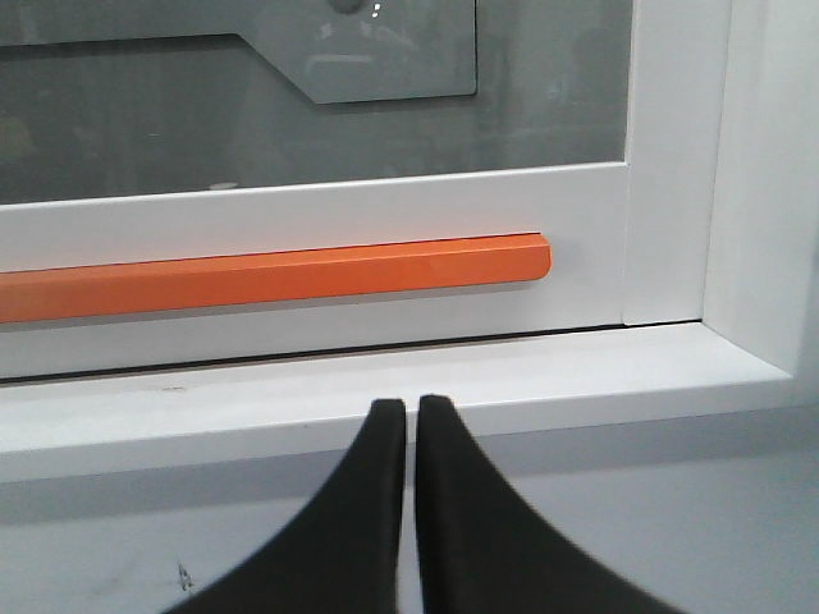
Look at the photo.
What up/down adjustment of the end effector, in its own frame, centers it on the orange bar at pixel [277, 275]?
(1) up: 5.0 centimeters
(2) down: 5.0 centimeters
2
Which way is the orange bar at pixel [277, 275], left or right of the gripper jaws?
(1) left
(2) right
1
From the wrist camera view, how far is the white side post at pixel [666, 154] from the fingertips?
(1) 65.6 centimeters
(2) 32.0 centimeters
2
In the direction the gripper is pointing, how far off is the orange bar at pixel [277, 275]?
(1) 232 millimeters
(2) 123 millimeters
1
